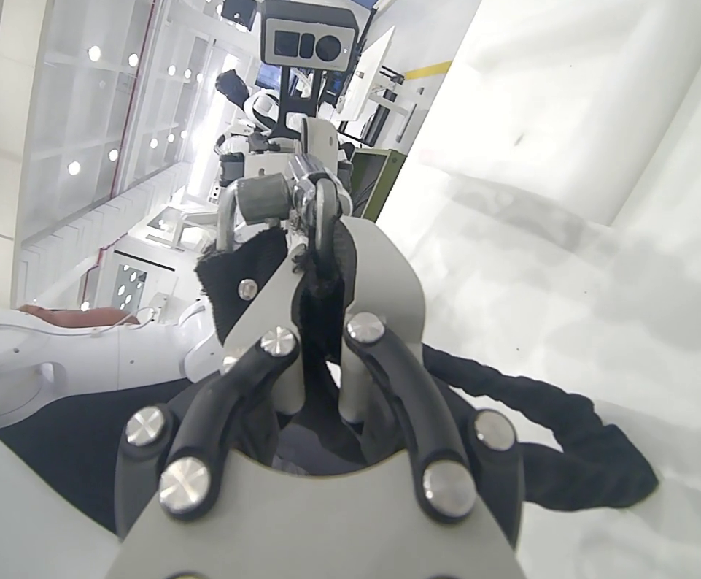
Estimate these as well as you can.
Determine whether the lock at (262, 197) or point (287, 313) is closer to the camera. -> Point (287, 313) sits closer.
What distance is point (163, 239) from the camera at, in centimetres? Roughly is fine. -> It's about 509 centimetres away.
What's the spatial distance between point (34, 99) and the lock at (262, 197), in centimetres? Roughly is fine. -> Looks like 428 centimetres.
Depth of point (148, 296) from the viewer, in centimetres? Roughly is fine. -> Somewhere near 507 centimetres.
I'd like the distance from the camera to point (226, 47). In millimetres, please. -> It's roughly 4752 millimetres from the lens.
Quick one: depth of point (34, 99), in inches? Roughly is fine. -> 108 inches from the camera.
